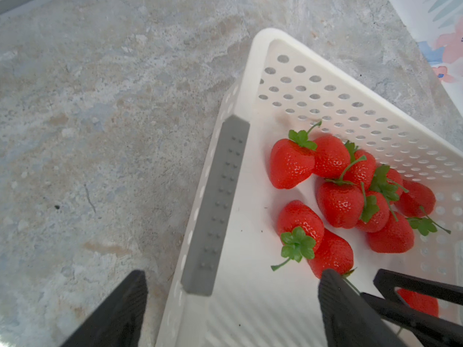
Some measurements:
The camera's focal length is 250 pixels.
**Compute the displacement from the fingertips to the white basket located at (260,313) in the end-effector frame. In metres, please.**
The move is 0.021 metres to the right, 0.118 metres down and 0.055 metres forward.

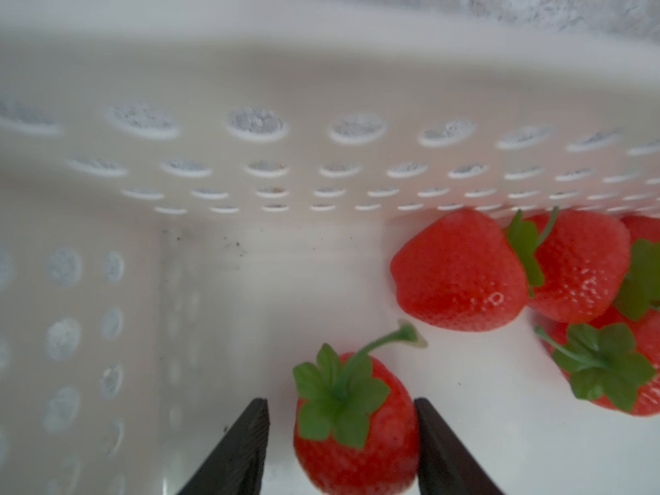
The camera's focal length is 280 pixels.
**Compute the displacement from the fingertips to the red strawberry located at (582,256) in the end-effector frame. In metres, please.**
The move is 0.081 metres to the right, 0.045 metres up and 0.020 metres forward.

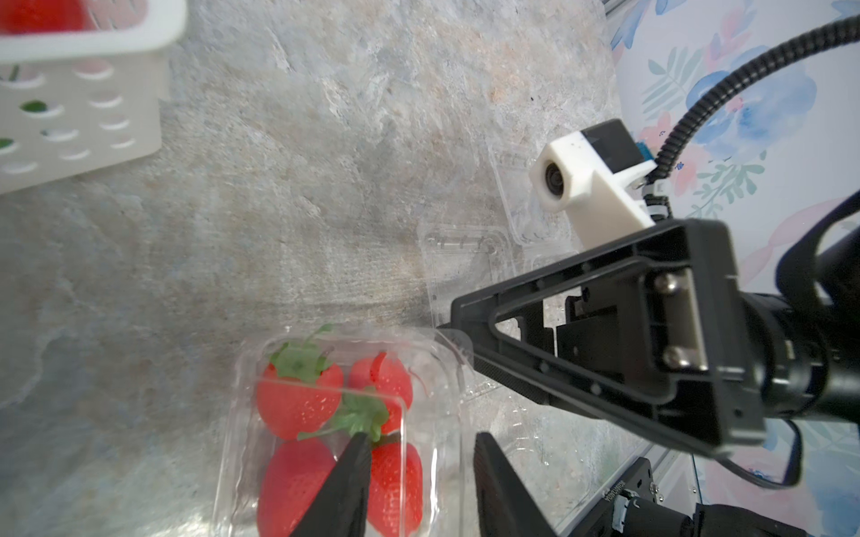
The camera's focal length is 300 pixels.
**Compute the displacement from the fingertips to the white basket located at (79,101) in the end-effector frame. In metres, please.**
The move is 0.106 metres to the left, 0.091 metres up and 0.042 metres forward.

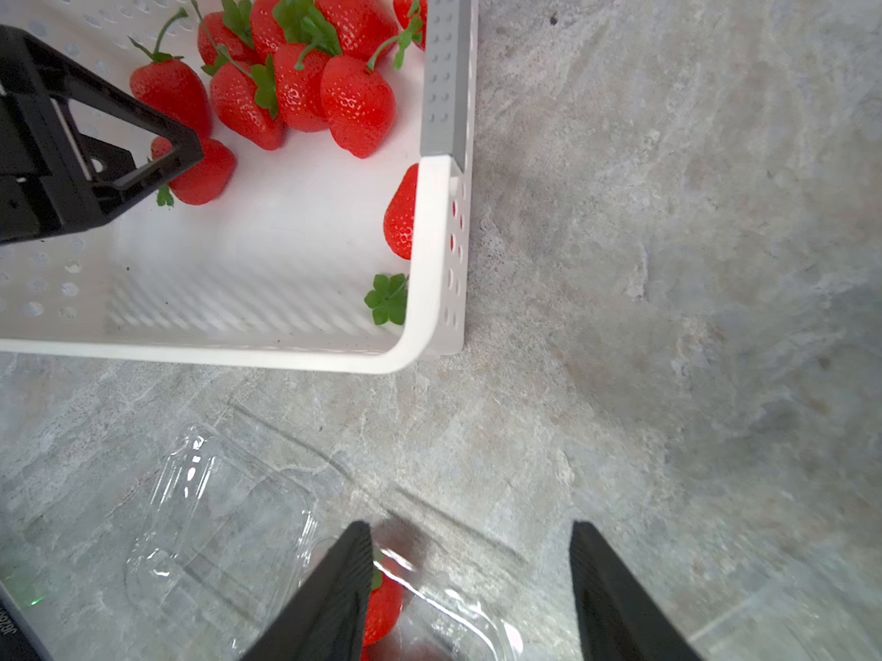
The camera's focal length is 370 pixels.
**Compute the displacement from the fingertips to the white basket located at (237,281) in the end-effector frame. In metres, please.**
The move is 0.154 metres to the left, 0.008 metres up and 0.161 metres forward.

